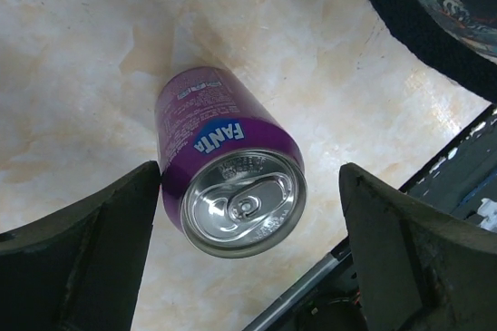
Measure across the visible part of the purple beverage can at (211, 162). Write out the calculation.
Real span ≈ 5.8 cm
Edge pixels: (161, 167), (301, 155)
Span in the image = √((301 − 161)² + (167 − 155)²) = 141 px
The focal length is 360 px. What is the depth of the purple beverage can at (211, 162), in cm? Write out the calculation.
Depth = focal length × real span / span in the image = 360 × 5.8 / 141 = 14.8 cm
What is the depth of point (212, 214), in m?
0.138
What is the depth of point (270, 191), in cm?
14.3
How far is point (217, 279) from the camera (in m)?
0.311
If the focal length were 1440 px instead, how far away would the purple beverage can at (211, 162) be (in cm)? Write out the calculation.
Depth = focal length × real span / span in the image = 1440 × 5.8 / 141 = 59.2 cm
